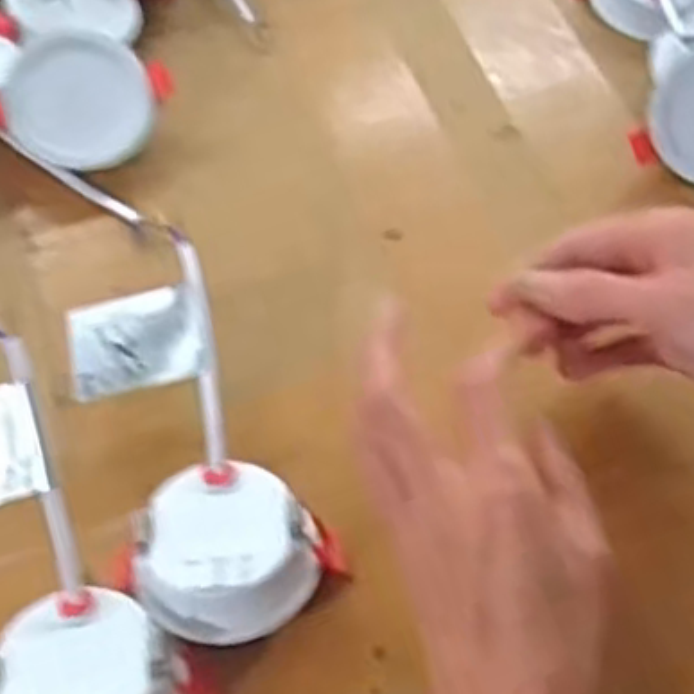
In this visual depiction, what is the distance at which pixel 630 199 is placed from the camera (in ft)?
1.76

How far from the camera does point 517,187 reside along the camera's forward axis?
0.53 meters

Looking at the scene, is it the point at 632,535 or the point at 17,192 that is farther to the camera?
the point at 17,192

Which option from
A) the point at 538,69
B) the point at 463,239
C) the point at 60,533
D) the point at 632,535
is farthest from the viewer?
the point at 538,69

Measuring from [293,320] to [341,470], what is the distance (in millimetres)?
80

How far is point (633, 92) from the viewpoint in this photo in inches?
22.03

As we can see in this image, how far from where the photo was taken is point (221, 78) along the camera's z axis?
0.57 meters

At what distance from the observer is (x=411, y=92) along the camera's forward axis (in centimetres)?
57.4

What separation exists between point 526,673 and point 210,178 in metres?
0.29

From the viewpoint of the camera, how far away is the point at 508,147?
0.55m

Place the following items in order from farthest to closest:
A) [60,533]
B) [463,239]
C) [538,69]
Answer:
1. [538,69]
2. [463,239]
3. [60,533]

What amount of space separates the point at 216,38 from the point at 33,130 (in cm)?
12.5

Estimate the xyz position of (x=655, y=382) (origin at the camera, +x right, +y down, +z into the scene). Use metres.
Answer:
(0.140, 0.016, 0.489)

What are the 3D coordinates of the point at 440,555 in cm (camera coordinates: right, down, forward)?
(3.2, 7.1, 37.1)

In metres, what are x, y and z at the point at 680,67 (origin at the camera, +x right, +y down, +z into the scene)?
(0.161, -0.135, 0.512)

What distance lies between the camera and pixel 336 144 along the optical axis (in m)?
0.55

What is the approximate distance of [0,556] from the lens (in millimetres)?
436

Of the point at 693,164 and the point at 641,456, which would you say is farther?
the point at 693,164

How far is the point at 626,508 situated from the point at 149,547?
7.68 inches

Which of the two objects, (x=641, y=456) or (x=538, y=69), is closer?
(x=641, y=456)

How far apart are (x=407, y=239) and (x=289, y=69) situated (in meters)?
0.14

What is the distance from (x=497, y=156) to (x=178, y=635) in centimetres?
28.3

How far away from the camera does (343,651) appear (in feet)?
1.37
